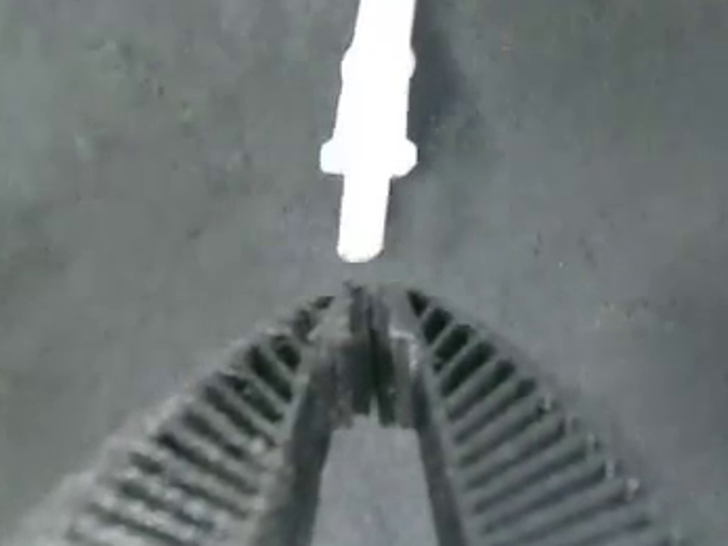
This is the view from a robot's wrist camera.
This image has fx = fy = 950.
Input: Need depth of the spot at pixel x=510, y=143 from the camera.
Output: It's roughly 17.6 cm from the lens.
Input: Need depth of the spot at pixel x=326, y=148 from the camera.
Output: It's roughly 17.3 cm from the lens.
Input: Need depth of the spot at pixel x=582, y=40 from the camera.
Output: It's roughly 17.1 cm from the lens.
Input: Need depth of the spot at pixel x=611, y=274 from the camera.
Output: It's roughly 17.8 cm from the lens.
